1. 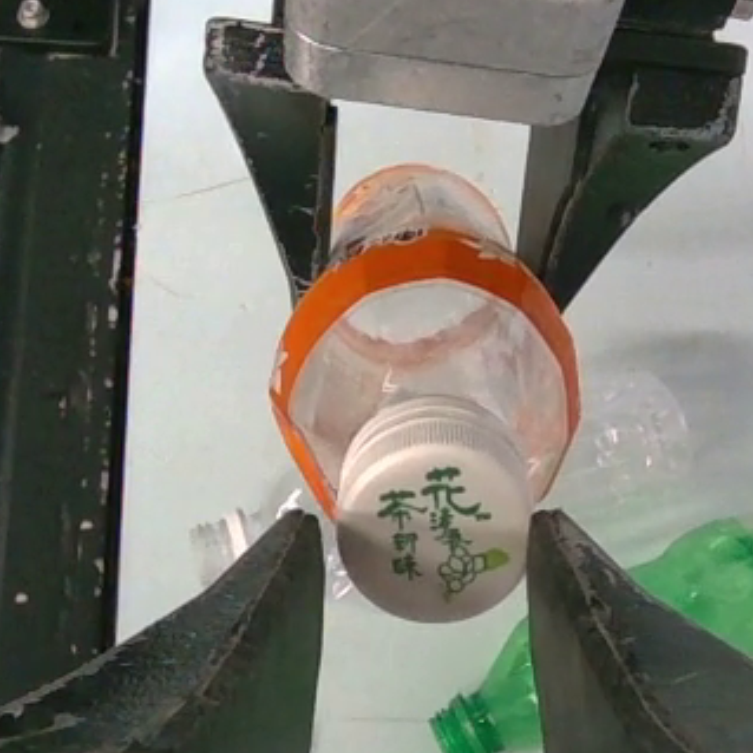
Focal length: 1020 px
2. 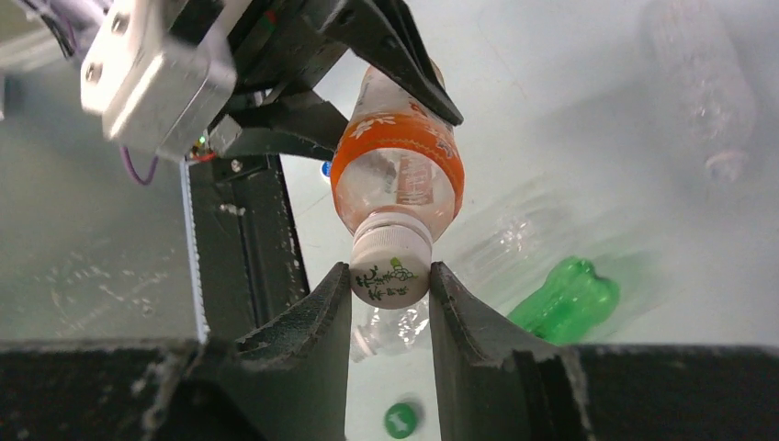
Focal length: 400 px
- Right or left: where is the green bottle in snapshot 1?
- Right
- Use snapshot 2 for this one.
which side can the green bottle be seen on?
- Right
